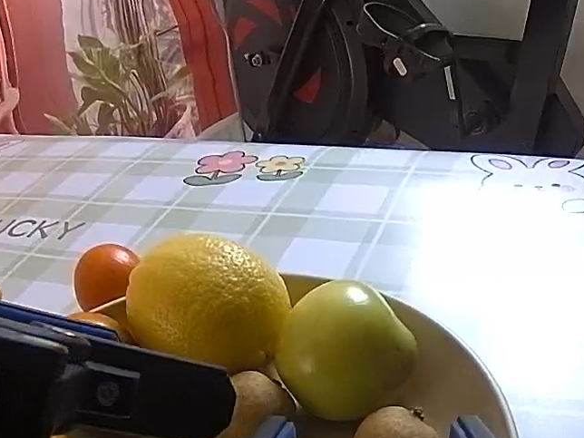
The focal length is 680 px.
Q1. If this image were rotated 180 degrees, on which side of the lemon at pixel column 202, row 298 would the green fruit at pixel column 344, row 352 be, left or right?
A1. left

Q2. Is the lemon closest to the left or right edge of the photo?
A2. left

